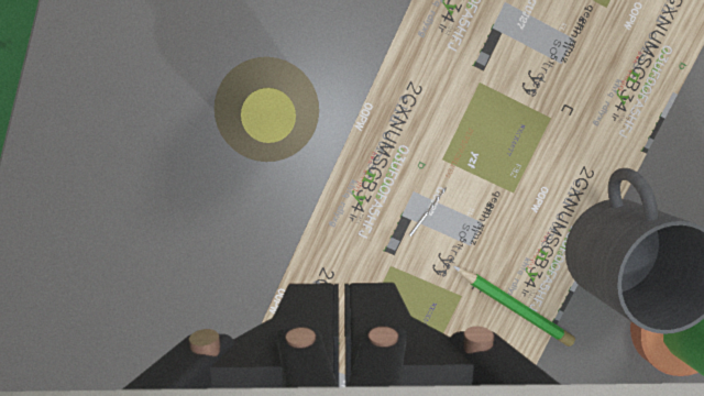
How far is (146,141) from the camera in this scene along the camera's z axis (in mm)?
521

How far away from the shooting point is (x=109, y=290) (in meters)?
0.539

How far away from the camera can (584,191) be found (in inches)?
22.78

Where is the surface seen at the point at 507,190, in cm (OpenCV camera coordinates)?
(13.2, -0.6, 56.9)

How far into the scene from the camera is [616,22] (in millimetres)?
554

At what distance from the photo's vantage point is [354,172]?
0.548m

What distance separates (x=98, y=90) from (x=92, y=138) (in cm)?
3.6

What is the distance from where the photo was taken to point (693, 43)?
566mm

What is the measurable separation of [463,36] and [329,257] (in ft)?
0.690

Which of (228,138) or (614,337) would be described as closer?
(228,138)

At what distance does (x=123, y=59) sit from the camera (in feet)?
1.665

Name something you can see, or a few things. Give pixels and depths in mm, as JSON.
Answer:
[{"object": "mug", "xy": [652, 265], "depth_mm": 597}, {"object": "pencil", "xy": [517, 307], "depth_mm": 580}, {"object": "bottle", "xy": [266, 109], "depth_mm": 370}]

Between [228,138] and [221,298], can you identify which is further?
[221,298]

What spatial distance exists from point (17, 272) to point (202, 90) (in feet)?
0.670

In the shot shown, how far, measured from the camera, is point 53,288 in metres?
0.533

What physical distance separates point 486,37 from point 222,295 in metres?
0.300

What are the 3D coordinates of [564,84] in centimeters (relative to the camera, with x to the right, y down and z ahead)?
(17.7, -9.5, 55.8)
